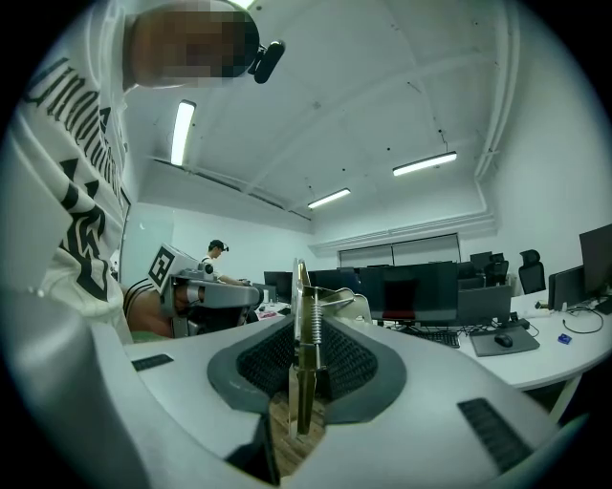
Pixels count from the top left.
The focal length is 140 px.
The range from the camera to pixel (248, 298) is 0.19 metres.
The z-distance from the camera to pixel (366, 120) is 1.89 metres.
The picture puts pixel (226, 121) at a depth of 1.83 metres.
